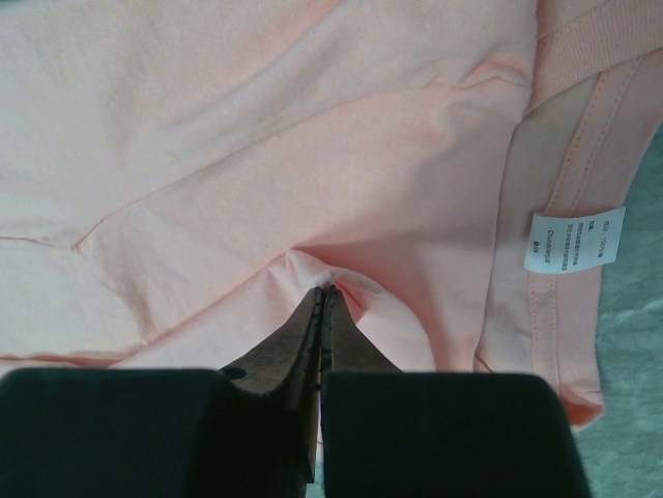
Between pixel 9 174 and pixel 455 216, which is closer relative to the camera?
pixel 455 216

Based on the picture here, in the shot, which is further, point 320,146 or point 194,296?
point 194,296

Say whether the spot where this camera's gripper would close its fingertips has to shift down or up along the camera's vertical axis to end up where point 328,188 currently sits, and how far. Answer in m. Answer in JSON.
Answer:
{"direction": "up", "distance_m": 0.044}

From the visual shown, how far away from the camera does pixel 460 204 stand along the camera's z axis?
0.170 metres

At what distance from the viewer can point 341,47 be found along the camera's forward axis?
14.8 centimetres

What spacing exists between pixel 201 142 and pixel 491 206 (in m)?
0.129

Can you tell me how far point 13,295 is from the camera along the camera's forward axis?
0.258 m

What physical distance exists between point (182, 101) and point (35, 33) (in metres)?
0.070

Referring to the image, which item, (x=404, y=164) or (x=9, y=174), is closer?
(x=404, y=164)

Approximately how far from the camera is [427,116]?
15.7 cm

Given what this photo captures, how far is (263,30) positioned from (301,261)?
96 mm

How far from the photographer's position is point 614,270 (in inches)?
6.65

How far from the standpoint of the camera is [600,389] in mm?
193

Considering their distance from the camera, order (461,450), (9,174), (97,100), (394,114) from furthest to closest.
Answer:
(9,174), (97,100), (394,114), (461,450)

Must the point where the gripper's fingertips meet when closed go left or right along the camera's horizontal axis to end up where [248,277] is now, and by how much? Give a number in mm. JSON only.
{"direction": "left", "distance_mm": 42}

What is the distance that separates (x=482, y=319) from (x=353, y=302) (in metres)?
0.061

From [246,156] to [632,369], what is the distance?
20.3 cm

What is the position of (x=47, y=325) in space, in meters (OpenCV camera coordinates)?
(-0.192, 0.051, 0.264)

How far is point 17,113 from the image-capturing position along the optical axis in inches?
7.69

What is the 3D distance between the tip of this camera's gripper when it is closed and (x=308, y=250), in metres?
0.050

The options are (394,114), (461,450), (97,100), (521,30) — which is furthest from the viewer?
(97,100)

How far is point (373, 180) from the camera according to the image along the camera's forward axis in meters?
0.172

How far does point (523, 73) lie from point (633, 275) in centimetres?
9.7

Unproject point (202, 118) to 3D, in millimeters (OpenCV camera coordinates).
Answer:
(-60, -56, 177)

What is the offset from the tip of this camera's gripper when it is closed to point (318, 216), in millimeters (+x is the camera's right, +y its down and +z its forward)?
(-4, -32, 37)

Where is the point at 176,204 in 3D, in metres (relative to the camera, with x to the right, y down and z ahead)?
(-0.080, -0.021, 0.200)

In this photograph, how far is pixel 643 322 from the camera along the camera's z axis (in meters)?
0.176
